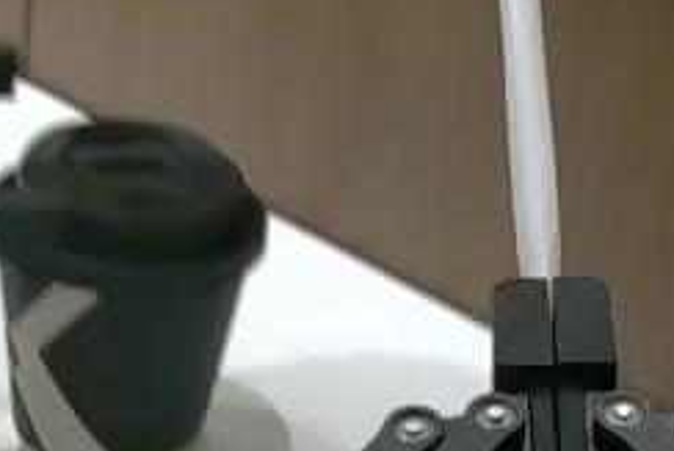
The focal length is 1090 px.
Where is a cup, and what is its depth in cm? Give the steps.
Position in the image: (117, 314)
Endpoints: (4, 314), (249, 269)
Size in the image = sqrt((249 - 4)**2 + (314 - 269)**2) = 249 px
Real size ~ 7.7 cm
Depth = focal length * real size / size in the image = 1090 * 7.7 / 249 = 33.7 cm
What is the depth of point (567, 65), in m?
0.473
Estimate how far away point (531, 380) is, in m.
0.166
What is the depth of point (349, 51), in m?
0.538
